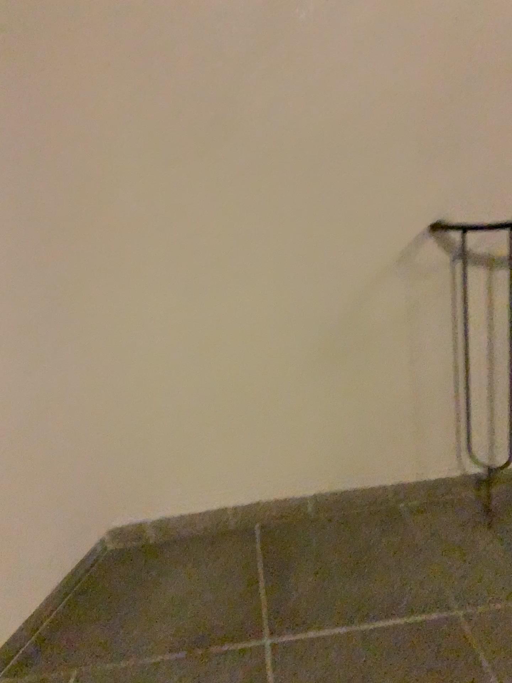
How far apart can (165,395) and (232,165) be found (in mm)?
826

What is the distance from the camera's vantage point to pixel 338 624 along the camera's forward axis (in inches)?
63.3

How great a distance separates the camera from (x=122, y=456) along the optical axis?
209 cm

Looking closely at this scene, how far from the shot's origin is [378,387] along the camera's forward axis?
6.76 ft

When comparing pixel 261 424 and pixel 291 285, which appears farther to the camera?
pixel 261 424

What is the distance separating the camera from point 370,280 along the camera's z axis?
1.94 metres

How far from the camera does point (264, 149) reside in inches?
71.1

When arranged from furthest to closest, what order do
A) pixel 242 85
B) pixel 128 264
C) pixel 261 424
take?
pixel 261 424 → pixel 128 264 → pixel 242 85

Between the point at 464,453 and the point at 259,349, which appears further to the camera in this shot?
the point at 464,453

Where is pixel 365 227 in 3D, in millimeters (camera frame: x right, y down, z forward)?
(368, -357, 1889)

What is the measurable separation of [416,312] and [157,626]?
131cm

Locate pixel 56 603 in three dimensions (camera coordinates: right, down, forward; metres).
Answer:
(-0.64, 0.87, 1.83)

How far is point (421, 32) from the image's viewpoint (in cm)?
172

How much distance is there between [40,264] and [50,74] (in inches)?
22.5

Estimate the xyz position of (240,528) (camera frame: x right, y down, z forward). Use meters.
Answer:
(-0.05, 0.72, 2.10)

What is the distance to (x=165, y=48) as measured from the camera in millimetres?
1706

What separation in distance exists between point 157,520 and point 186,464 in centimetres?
25

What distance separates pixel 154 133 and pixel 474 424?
1528 millimetres

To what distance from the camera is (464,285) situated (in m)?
1.96

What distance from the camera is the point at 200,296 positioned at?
1.93 meters

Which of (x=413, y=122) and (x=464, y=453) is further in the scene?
(x=464, y=453)

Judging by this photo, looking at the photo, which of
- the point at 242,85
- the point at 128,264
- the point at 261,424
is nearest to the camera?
the point at 242,85

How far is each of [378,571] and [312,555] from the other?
0.75ft
